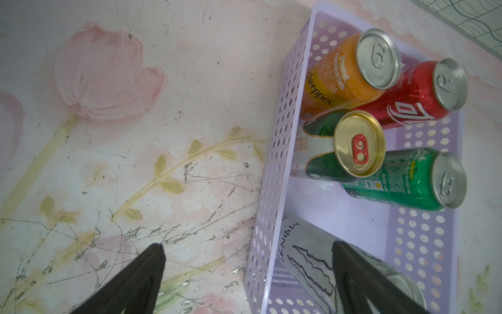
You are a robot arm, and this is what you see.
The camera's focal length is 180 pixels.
In the gripper's frame, the gold-topped can near <338, 152> sits relative to its pointing line, up or down, at 2.2 centimetres up.
The distance between the lens and the gold-topped can near <338, 152> is 14.7 centimetres.
Compared with the jaws, the bright green can near <421, 179> is off to the right.
To line the gripper up with the gold-topped can near <338, 152>, it needs to move 7.6 centimetres right.
Looking down the gripper's axis, the fingertips are behind the bright green can near <421, 179> by 8.5 centimetres.
